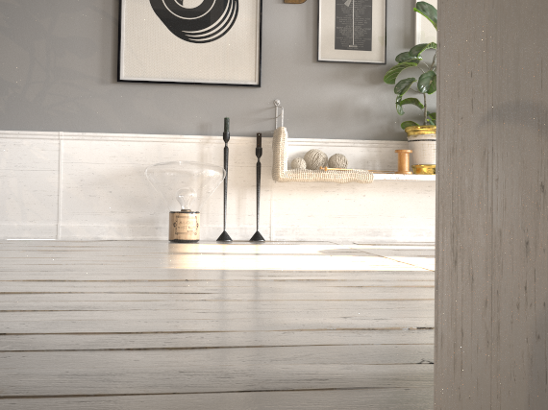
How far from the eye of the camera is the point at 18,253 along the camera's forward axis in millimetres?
3582

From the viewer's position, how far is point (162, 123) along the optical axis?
486cm

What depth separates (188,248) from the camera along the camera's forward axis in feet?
13.3

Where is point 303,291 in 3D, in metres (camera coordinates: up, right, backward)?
(-0.22, 0.08, -2.20)

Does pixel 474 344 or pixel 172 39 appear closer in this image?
pixel 474 344

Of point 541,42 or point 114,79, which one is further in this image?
point 114,79

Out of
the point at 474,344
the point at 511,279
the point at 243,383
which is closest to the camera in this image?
the point at 511,279

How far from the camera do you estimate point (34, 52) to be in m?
4.78

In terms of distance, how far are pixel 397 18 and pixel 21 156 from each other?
230cm

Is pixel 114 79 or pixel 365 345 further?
pixel 114 79

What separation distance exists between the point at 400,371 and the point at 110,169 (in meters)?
3.85

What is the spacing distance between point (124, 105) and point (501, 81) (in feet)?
14.0

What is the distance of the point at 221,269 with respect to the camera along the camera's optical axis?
287 centimetres

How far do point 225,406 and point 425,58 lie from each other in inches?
170

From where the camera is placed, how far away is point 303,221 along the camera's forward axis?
16.3 ft

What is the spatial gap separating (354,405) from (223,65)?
4057 millimetres

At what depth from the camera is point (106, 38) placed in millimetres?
4824

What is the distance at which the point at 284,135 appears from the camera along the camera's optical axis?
4625 mm

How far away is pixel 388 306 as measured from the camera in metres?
1.89

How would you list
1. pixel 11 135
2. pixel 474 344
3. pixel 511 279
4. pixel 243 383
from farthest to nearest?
pixel 11 135
pixel 243 383
pixel 474 344
pixel 511 279

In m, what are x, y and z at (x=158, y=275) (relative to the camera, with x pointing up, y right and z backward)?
(-0.21, -0.35, -2.58)

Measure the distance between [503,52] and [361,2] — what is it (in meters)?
4.39

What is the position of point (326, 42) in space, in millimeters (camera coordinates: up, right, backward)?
(953, 307, -4943)
